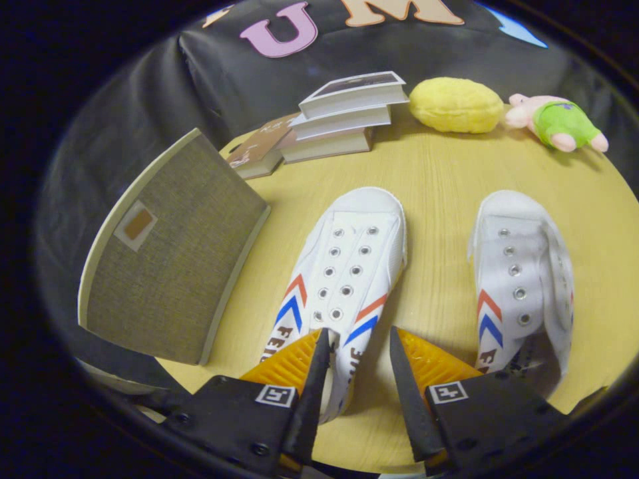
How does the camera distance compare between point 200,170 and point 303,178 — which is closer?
point 200,170

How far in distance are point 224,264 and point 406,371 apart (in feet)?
0.795

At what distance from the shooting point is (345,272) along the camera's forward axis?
15.8 centimetres

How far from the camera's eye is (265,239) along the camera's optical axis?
0.290 m

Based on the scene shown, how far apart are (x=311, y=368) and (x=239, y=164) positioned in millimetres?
426

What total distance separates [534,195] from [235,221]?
375 mm

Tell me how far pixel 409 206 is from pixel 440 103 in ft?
0.672

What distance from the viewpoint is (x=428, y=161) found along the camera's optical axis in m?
0.253

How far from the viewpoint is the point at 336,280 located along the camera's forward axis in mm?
158

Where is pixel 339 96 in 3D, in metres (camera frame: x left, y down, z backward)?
(-0.017, -0.248, -0.261)

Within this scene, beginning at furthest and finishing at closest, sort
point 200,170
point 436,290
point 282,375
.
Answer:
point 200,170
point 436,290
point 282,375

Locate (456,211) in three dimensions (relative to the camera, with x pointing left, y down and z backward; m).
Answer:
(-0.142, -0.036, -0.196)

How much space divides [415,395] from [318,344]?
2.75 inches

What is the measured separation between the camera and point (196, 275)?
0.715 feet

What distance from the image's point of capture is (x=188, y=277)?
20.8cm

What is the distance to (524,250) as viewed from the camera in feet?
0.320

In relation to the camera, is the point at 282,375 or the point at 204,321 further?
the point at 204,321

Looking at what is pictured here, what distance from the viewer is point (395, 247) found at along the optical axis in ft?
0.502

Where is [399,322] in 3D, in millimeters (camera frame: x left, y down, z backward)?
(-65, 80, -161)

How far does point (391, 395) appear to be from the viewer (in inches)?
4.88

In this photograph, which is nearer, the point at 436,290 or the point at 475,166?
the point at 436,290

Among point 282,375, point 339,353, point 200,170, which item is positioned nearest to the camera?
point 282,375

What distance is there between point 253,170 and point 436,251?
0.359m
